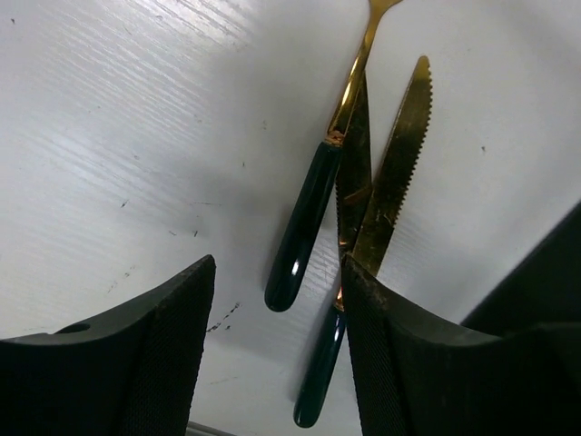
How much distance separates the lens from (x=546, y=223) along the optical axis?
0.171 metres

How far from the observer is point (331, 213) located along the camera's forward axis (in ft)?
0.526

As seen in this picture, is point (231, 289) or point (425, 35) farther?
point (231, 289)

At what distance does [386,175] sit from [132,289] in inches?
5.03

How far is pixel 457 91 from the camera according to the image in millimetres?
142

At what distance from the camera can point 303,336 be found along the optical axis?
0.188 m

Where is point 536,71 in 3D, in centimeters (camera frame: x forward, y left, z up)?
(14.1, -9.9, 6.0)

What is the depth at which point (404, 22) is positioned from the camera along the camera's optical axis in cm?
13.0

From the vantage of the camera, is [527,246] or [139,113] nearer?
[139,113]

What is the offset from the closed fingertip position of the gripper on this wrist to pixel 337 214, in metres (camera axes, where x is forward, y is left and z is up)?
(0.011, -0.027, 0.020)

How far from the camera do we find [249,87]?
13.5 centimetres

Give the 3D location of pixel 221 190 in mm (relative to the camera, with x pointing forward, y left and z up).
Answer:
(151, 29, 13)

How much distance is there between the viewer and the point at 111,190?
147mm

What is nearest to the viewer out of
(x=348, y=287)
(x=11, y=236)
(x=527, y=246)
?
(x=348, y=287)

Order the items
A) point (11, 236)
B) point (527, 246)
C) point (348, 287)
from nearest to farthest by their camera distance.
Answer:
point (348, 287), point (11, 236), point (527, 246)

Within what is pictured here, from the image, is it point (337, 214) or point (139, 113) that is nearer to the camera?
point (139, 113)

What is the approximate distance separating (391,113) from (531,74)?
0.190ft

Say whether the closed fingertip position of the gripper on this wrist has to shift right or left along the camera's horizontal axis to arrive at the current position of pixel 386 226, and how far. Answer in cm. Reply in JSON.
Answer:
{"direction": "right", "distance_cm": 5.0}

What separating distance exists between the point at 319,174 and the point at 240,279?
0.210 ft

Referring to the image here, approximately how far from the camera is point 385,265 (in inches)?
6.85

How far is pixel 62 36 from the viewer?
0.404 ft

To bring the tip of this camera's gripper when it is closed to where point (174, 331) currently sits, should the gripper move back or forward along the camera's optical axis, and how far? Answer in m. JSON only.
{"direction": "back", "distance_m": 0.051}

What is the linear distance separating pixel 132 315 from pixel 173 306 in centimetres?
1.4

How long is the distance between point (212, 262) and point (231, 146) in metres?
0.048

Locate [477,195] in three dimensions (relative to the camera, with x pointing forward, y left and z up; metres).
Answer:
(0.162, -0.085, 0.012)

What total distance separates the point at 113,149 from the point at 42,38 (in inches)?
1.67

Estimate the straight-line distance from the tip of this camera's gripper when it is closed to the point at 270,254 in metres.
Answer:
0.017
